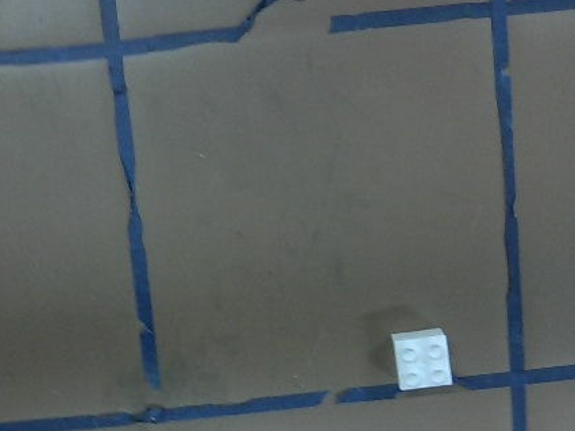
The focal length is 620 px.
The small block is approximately 3.3 centimetres in width.
